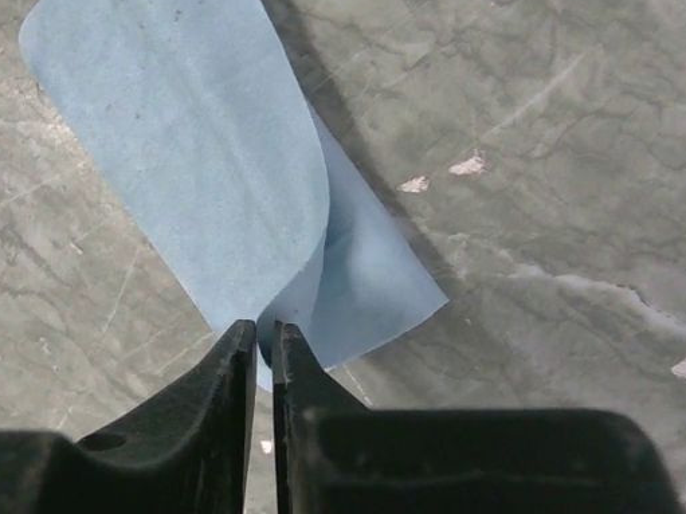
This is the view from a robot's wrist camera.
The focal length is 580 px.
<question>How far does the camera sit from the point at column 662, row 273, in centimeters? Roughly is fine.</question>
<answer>approx. 15 cm</answer>
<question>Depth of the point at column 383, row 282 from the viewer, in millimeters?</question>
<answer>approx. 163 mm</answer>
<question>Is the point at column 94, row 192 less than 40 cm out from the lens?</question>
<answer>yep</answer>
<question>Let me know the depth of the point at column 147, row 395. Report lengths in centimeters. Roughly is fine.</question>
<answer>approx. 19 cm</answer>
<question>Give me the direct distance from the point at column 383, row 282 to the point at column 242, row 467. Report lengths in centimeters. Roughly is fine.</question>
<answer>approx. 7 cm</answer>
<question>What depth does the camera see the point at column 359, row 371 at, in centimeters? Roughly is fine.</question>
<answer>approx. 17 cm</answer>
